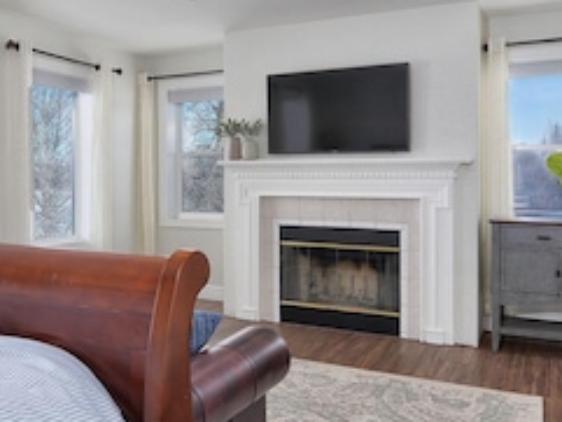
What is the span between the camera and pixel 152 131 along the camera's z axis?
233 inches

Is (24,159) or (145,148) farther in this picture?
(145,148)

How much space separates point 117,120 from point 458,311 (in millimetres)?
3355

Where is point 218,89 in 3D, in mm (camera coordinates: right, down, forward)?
(-632, -1160, 5852)

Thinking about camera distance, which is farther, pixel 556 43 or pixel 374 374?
pixel 556 43

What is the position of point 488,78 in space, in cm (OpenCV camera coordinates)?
(150, -100, 483)

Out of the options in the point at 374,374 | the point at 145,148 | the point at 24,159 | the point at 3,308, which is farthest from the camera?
the point at 145,148

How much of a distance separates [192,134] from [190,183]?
0.48 metres

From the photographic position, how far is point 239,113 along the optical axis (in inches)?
205

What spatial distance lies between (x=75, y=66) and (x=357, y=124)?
94.5 inches

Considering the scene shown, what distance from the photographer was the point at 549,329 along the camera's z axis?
4483 millimetres

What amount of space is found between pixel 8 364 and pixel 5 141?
3640 mm

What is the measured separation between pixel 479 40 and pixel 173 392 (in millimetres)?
3944

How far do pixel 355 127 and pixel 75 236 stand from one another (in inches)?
102

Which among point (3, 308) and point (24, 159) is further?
point (24, 159)

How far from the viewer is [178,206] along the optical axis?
6.11 m

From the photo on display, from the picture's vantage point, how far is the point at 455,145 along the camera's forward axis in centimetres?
461

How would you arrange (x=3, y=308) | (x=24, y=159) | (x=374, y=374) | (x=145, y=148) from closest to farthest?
(x=3, y=308) < (x=374, y=374) < (x=24, y=159) < (x=145, y=148)

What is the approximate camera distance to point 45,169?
505 cm

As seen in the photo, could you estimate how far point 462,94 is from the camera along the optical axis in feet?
15.0

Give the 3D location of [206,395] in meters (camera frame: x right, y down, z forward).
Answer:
(-0.21, 0.48, 1.63)

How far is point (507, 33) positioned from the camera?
16.0 ft

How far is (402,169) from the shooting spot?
15.1ft
